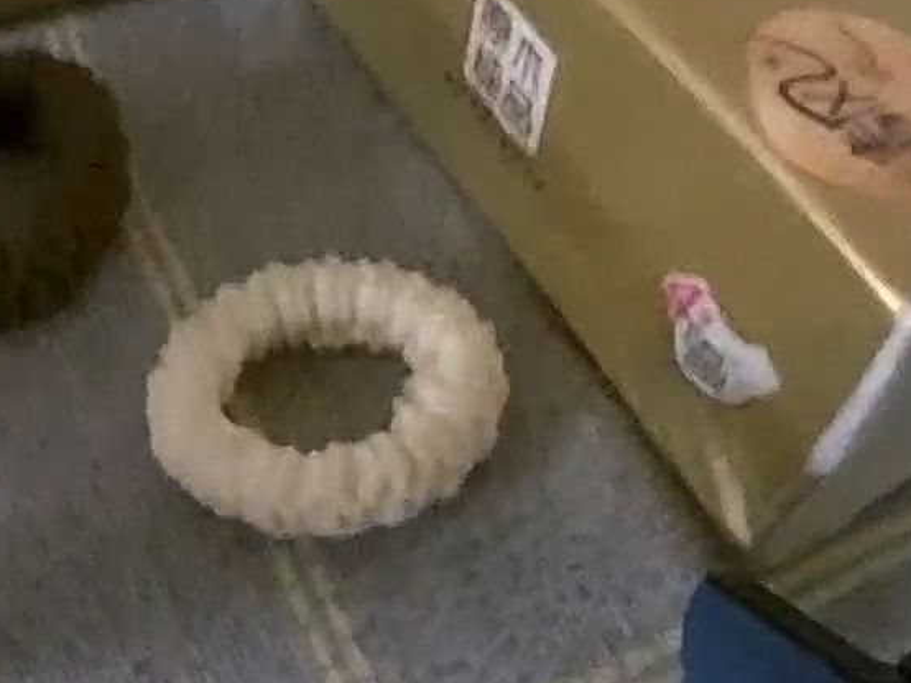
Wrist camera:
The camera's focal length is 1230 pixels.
Give me the depth of the white fluffy scrunchie at (441, 430).
=> around 15.6 centimetres
Please work out how wide the white fluffy scrunchie at (441, 430) is.
=> around 4.8 centimetres
